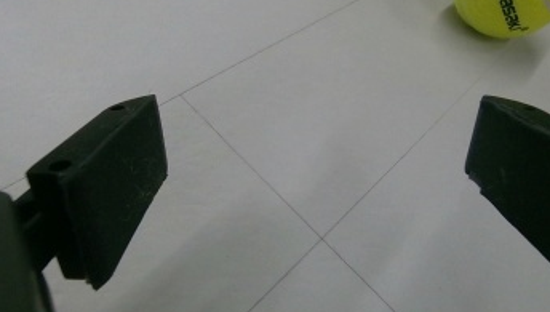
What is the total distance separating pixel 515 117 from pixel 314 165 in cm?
8.5

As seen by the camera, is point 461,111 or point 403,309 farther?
point 461,111

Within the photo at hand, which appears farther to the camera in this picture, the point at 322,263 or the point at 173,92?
the point at 173,92

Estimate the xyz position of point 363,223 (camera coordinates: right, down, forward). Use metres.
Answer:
(0.036, 0.027, 0.138)

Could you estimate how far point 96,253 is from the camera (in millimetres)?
70

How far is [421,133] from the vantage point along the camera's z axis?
0.167 m

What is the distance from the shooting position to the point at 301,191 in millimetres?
143

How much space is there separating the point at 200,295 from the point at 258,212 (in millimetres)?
35

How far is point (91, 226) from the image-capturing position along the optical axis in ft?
0.222

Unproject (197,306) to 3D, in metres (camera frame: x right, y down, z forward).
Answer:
(-0.025, 0.049, 0.116)

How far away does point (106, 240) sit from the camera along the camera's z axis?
0.072m

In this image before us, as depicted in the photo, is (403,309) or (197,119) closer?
(403,309)

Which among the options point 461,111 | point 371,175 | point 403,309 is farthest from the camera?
point 461,111

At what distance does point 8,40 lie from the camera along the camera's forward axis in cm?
17.3

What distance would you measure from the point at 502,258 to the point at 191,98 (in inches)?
5.93

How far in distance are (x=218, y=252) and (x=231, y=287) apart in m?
0.013

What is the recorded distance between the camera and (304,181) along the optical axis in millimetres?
145

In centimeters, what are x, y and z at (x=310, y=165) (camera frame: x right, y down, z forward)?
(1.6, 0.4, 15.0)

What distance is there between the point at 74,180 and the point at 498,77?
0.723 ft

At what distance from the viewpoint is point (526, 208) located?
0.243ft

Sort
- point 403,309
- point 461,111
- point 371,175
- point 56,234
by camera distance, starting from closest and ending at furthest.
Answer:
point 56,234 < point 403,309 < point 371,175 < point 461,111

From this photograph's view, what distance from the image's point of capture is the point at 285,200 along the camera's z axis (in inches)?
5.50

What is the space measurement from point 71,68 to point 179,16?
0.206 feet
